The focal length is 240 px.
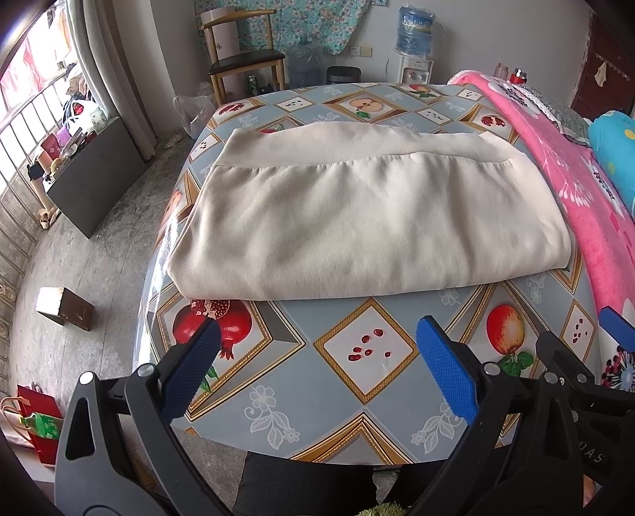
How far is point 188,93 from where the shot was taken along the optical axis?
1.198 m

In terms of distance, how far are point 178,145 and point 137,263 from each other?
84.1 cm

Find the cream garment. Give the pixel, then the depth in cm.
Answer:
(368, 222), 22.6 cm

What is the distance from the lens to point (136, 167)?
3.495 ft

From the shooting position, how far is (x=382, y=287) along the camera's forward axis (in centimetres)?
20.0

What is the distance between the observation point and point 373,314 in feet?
0.687

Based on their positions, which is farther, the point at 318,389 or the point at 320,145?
the point at 320,145

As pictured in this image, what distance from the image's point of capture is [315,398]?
0.563ft

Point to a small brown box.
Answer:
(65, 309)

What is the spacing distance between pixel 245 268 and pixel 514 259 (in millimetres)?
271

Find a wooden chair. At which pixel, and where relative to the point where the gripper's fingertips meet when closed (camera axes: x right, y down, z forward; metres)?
[241,63], offset (-0.404, -1.022, 0.810)

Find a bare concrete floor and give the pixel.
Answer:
[91,253]

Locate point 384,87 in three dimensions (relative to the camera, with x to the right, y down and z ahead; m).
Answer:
(0.163, -0.413, 0.491)

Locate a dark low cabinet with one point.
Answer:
(95, 175)

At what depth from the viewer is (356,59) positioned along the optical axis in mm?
1442

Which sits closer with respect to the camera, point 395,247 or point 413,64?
point 395,247

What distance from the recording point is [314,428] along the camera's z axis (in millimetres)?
159

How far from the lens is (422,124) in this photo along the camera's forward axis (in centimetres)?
39.0

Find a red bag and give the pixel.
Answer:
(45, 450)

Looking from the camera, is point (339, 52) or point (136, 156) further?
point (339, 52)

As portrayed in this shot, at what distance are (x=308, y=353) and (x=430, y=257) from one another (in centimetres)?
13.4

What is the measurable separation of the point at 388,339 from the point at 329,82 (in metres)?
1.695

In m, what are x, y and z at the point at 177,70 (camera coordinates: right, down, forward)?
(-0.900, -1.150, 1.020)
